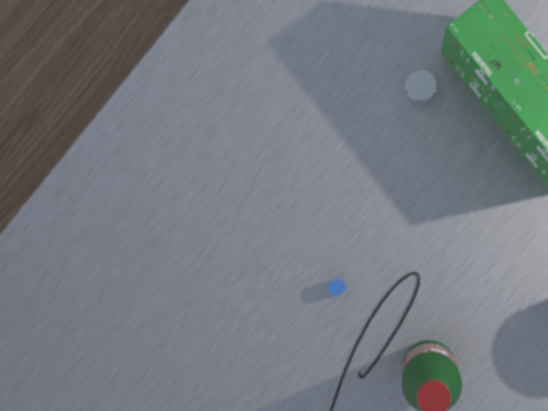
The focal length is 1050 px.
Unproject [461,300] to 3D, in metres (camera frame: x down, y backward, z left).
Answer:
(0.106, -1.179, -0.211)

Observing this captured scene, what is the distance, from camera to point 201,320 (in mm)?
1216

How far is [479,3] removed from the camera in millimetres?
1028

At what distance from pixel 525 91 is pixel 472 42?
0.070 m

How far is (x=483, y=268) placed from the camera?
1.177 metres

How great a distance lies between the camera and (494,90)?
1.040 m

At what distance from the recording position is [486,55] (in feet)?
3.365

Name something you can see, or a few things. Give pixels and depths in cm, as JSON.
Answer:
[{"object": "box", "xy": [528, 94], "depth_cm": 102.0}]

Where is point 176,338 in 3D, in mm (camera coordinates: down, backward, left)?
(154, -1219, 114)

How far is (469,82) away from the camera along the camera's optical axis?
1.146m

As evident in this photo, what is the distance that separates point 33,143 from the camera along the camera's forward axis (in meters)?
1.987

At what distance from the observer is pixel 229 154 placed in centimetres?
121.7
